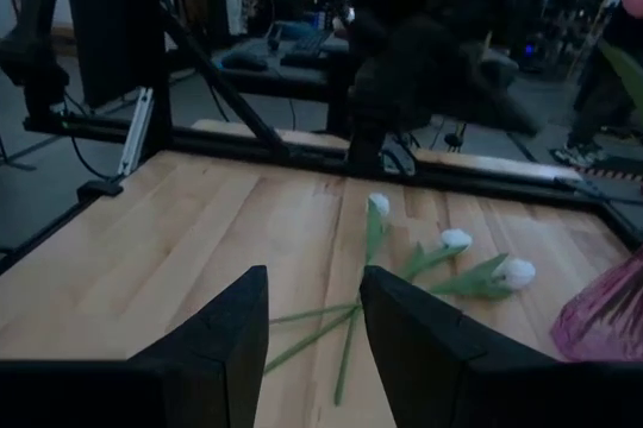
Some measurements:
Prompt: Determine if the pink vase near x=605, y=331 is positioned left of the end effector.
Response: no

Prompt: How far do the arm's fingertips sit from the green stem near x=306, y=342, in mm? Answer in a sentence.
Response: From the end effector fingertips to the green stem near x=306, y=342 it is 259 millimeters.

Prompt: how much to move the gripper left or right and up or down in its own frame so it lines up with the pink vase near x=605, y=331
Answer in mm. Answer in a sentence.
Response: Aligning the claw with the pink vase near x=605, y=331 in gripper coordinates takes 261 millimeters right and 149 millimeters down.

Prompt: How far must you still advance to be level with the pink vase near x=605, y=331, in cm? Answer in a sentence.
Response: Counting only the direction the gripper points, the pink vase near x=605, y=331 is ahead of the jaw tips by 17.3 centimeters.

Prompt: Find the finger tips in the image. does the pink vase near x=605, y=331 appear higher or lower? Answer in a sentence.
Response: The pink vase near x=605, y=331 is lower in the image.

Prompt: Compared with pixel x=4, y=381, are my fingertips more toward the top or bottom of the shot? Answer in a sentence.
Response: The fingertips are nearer the top of the shot than pixel x=4, y=381.

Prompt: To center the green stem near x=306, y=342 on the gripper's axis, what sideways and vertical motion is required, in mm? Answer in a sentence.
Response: The in-plane displacement from the gripper axis to the green stem near x=306, y=342 amounts to 11 millimeters right and 175 millimeters down.

